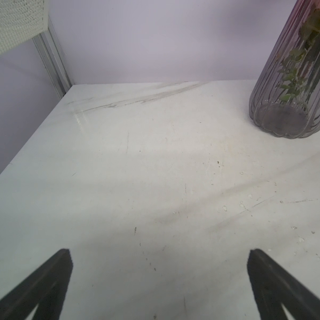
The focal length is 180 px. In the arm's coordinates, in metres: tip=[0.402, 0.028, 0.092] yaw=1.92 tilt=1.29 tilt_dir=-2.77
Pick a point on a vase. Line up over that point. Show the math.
Vase: pixel (298, 91)
Where the gripper would land: (169, 295)
Gap right in the image ≈ 0.164 m
Gap up in the image ≈ 0.173 m
Image right, in the arm's axes = (cos(yaw), sin(yaw)) = (cos(1.92), sin(1.92)) = (-0.342, 0.940)
Image up, in the arm's axes = (-sin(yaw), cos(yaw)) = (-0.940, -0.342)
Move = gap right × image right + gap up × image up = 0.164 × (-0.342, 0.940) + 0.173 × (-0.940, -0.342) = (-0.219, 0.095) m
New position = tip + move = (0.402, 0.028) + (-0.219, 0.095) = (0.183, 0.123) m
Length of the move = √((-0.219)² + 0.095²) = 0.239 m
Lined up to begin with (within 0.02 m)? 0.239 ≥ 0.02, so no
